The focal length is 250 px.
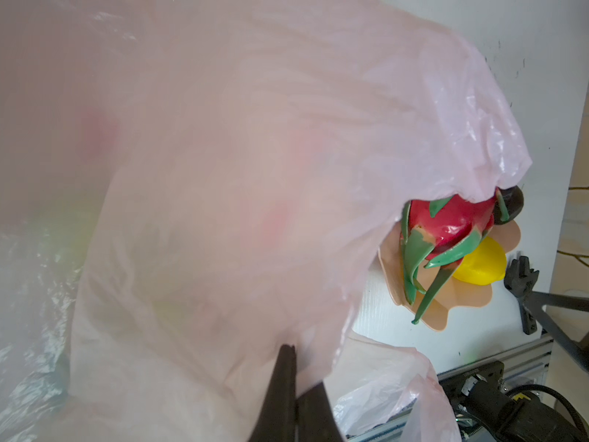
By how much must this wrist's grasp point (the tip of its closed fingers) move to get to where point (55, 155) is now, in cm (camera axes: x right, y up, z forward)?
(-19.0, 9.9, 10.2)

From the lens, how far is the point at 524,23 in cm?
39.6

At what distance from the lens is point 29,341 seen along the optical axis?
7.84 inches

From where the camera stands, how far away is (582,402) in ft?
1.803

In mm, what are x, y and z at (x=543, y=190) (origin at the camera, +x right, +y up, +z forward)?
(504, 57, 492)

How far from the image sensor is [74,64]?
0.195 meters

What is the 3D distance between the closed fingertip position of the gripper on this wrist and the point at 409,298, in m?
0.258

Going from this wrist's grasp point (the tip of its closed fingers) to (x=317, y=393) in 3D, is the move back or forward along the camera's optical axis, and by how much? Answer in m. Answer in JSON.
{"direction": "back", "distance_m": 0.025}

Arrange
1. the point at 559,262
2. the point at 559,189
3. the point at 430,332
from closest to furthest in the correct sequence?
the point at 430,332, the point at 559,189, the point at 559,262

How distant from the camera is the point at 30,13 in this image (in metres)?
0.185

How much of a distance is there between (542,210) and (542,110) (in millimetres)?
187

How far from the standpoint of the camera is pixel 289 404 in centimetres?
6.7

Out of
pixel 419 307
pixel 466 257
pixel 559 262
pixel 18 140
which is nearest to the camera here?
pixel 18 140

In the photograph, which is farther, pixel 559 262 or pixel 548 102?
pixel 559 262

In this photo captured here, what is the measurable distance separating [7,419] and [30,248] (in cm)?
12.7

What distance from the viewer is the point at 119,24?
200 millimetres

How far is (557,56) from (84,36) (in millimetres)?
706

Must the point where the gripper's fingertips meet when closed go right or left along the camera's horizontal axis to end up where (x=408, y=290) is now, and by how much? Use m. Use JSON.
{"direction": "right", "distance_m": 0.141}

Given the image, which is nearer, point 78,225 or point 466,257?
point 78,225

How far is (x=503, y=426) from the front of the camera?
38.9 centimetres

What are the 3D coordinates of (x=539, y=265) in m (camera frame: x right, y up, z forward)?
(0.530, -0.089, 0.524)

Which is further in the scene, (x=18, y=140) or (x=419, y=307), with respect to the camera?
(x=419, y=307)

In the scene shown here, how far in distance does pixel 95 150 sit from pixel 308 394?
238mm

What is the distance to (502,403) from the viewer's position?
1.368 ft

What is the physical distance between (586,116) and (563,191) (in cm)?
15.9

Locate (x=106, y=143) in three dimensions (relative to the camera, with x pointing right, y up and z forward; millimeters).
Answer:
(-156, 61, 207)

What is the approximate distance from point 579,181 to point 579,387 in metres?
0.444
